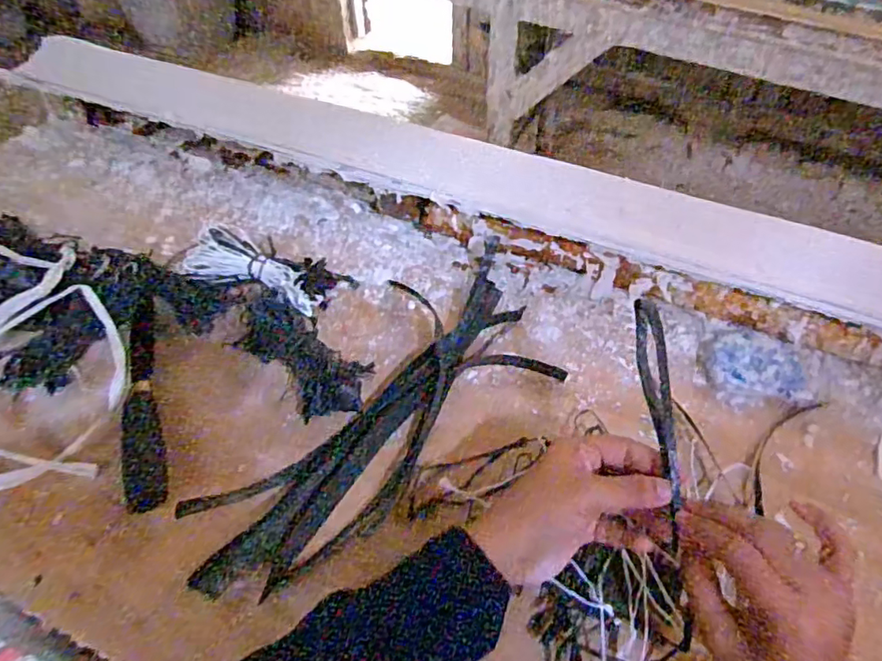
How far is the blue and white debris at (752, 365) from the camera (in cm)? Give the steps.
Edge pixels: (696, 357), (807, 375)
Actual span ≈ 10.6 cm
Apparent span = sqrt((807 - 696)^2 + (375 - 357)^2) = 112 px
Focal length ≈ 560 px
Distance = focal length * actual span / apparent span = 560 * 10.6 / 112 = 53.0 cm
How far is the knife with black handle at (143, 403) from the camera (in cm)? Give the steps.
Edge pixels: (145, 294), (143, 513)
Actual span ≈ 17.7 cm
Apparent span = sqrt((145 - 143)^2 + (513 - 294)^2) = 219 px
Distance = focal length * actual span / apparent span = 560 * 17.7 / 219 = 45.3 cm
